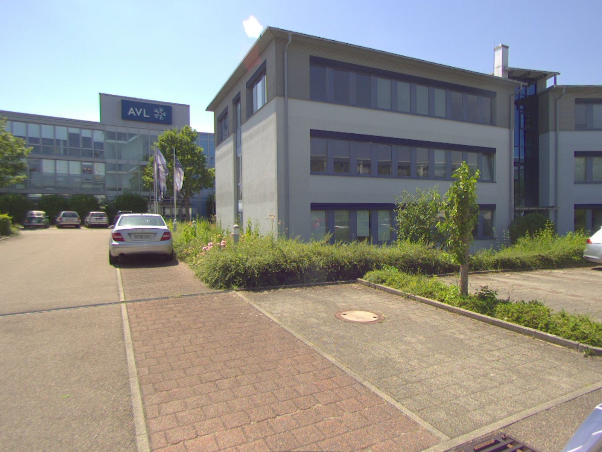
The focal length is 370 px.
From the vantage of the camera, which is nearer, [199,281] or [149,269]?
[199,281]

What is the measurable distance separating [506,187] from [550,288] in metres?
15.9

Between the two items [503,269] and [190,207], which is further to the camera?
[190,207]

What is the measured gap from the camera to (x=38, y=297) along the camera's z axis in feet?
21.7

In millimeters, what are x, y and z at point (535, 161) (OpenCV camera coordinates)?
(15436, -4118, 24225)

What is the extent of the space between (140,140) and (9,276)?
4175 centimetres

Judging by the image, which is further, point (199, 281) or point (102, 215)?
point (102, 215)

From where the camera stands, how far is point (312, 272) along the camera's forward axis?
26.8ft

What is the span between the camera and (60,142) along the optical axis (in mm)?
41886

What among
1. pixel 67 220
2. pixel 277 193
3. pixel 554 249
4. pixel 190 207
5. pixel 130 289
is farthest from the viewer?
pixel 190 207

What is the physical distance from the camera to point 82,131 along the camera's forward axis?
140 feet

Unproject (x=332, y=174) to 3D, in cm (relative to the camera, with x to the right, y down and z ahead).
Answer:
(147, -230, 1717)

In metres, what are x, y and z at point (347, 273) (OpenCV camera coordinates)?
(1.08, 1.04, 8.58)

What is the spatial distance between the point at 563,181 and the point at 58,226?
128ft

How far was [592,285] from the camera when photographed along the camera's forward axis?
8.64 metres

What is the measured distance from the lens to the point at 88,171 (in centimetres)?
4271

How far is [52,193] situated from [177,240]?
118 ft

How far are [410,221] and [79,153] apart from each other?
42093 millimetres

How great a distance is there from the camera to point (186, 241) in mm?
11526

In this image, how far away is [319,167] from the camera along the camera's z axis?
17.2 m

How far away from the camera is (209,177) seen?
42016 millimetres

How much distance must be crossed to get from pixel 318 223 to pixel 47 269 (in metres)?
10.5

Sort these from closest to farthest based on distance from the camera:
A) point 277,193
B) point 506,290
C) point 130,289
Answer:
point 130,289
point 506,290
point 277,193
